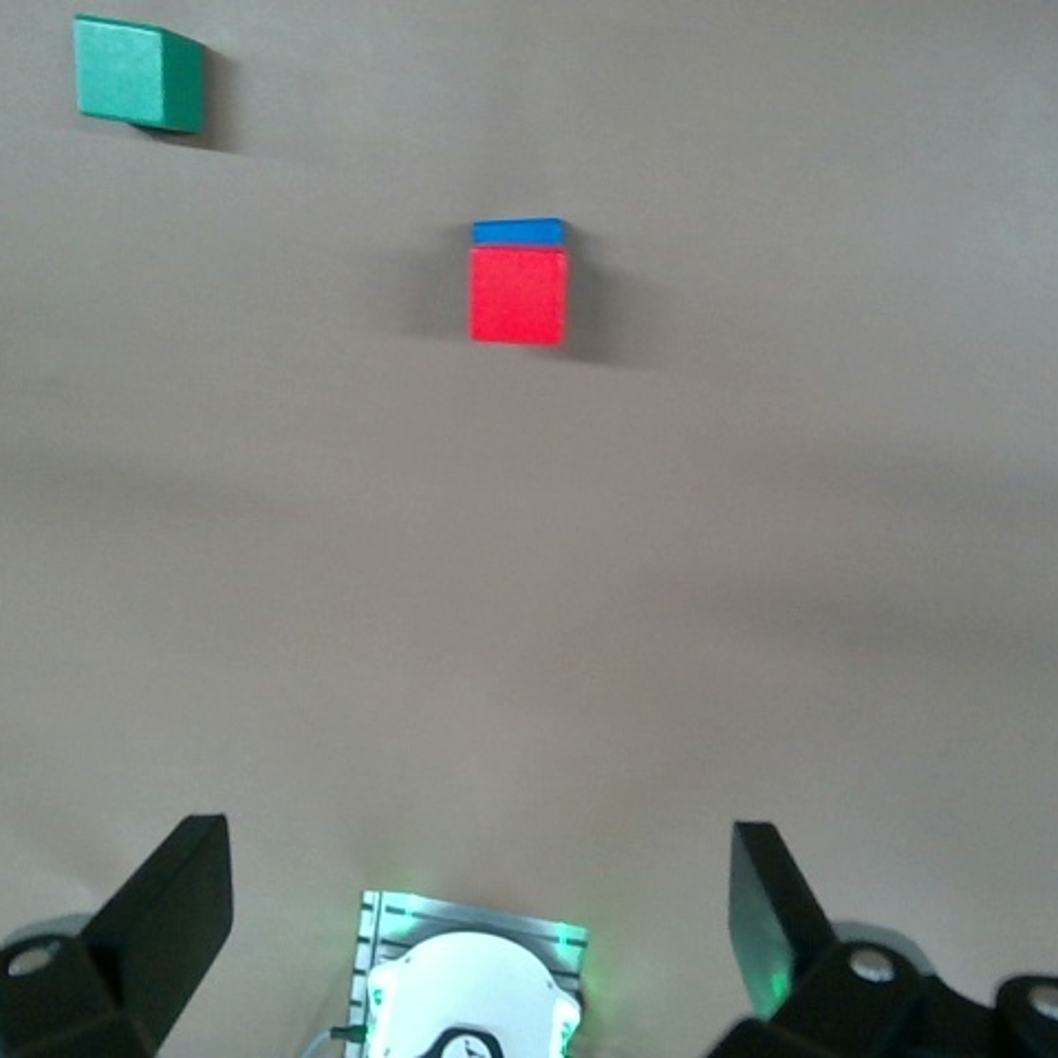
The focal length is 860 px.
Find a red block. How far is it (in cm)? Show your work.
Location: (519, 281)
Opposite edges: (519, 247), (519, 342)
Span in pixels = 342 - 247 = 95 px
Actual span ~ 4.8 cm
Distance from the camera = focal length * actual span / span in pixels = 860 * 4.8 / 95 = 43.5 cm
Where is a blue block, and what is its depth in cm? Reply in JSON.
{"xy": [527, 230], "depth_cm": 48.5}
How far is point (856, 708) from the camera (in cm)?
63.4
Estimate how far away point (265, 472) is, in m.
0.592
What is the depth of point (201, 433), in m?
0.585
